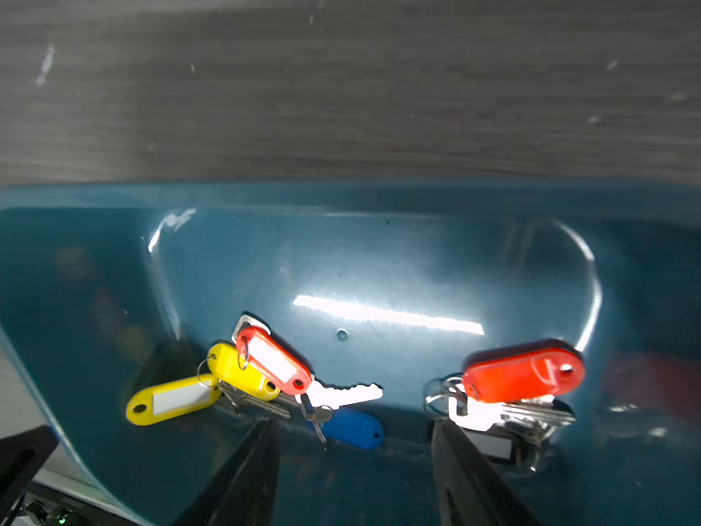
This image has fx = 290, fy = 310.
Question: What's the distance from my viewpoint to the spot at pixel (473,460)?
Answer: Estimated at 68 millimeters.

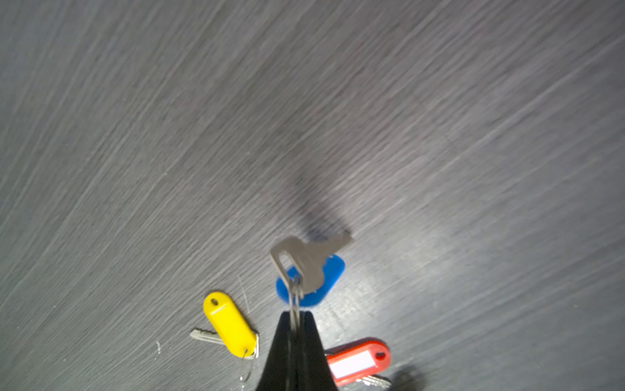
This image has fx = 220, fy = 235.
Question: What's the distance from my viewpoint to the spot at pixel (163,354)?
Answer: Estimated at 178 millimeters.

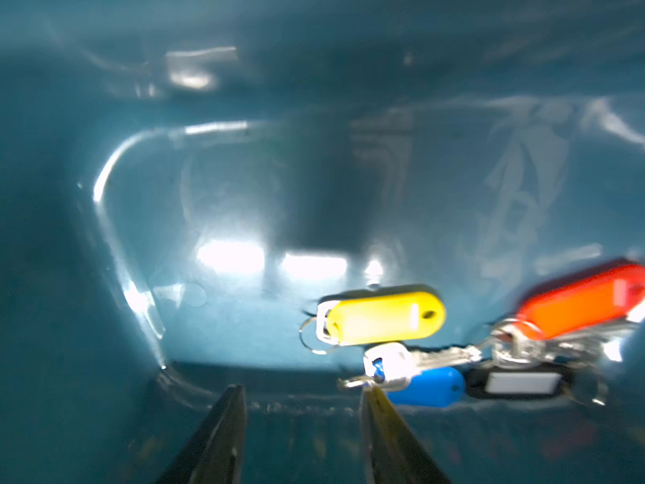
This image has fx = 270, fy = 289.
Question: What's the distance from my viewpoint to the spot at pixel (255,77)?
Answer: Estimated at 81 millimeters.

